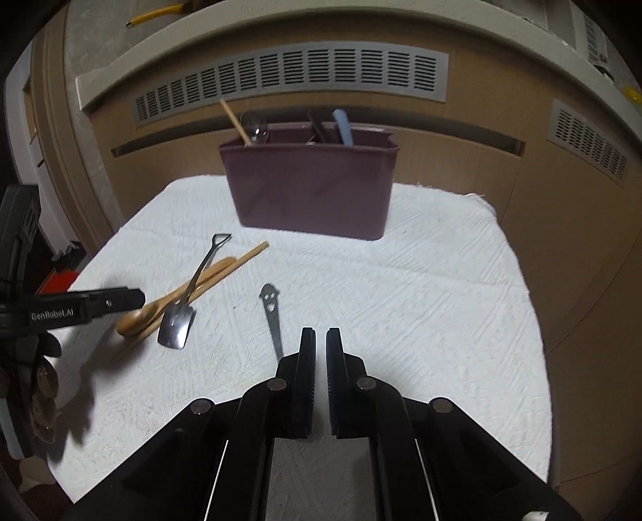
Find the distance between the maroon utensil caddy at pixel [313, 192] and the point at [477, 326]. Give it in inches. 7.8 inches
distance the point at [373, 138] and the point at [484, 261]
Give it in inches. 7.3 inches
From this vantage point, how far off is the maroon utensil caddy at pixel [313, 192] in inches? 9.4 inches
distance from the point at [503, 178] to the point at [498, 421] in inches? 14.4 inches
If I'm looking through this camera, how far away is the point at [165, 215] in inches? 13.2 inches
